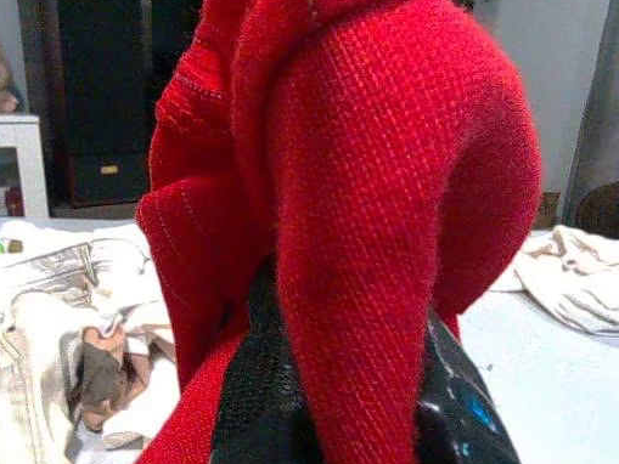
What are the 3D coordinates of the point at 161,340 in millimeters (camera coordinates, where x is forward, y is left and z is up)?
(426, 132, -97)

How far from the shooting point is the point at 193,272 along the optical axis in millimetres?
104

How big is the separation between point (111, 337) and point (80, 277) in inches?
6.11

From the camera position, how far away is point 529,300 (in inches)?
26.43

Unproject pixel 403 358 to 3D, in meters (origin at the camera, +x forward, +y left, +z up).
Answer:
(0.055, -0.010, -0.014)

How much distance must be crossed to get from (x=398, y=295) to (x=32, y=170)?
138.2 centimetres

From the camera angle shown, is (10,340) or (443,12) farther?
(10,340)

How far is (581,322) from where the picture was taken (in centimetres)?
59.4

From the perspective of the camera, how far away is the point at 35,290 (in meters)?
0.456

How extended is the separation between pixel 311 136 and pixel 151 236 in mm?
60

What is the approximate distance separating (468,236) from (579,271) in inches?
26.41

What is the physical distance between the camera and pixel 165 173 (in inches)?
3.89

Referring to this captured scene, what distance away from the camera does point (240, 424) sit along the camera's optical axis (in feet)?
0.198

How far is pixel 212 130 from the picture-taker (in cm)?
8.7

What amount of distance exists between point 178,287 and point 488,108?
0.244 ft

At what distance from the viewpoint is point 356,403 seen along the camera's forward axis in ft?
0.176

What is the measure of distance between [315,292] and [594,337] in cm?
63.7

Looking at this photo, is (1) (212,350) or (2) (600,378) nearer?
(1) (212,350)

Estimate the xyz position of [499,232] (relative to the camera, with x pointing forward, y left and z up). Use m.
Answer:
(0.083, -0.032, 0.000)

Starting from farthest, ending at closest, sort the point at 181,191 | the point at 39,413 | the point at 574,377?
the point at 574,377
the point at 39,413
the point at 181,191

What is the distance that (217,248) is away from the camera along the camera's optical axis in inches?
3.91

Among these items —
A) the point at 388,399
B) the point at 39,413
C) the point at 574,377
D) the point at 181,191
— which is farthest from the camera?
the point at 574,377

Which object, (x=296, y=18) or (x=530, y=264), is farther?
(x=530, y=264)
